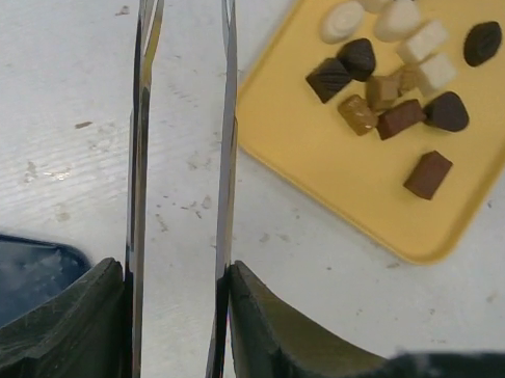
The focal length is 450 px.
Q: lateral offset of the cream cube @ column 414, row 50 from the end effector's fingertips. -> Right 180 millimeters
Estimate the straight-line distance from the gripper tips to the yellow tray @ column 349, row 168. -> 262 millimeters
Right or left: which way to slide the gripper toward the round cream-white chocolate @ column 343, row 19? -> Right
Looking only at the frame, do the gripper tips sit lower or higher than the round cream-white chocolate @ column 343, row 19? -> Lower
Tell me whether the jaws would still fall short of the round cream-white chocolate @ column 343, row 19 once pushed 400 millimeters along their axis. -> No
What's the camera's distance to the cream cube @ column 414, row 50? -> 353 millimeters
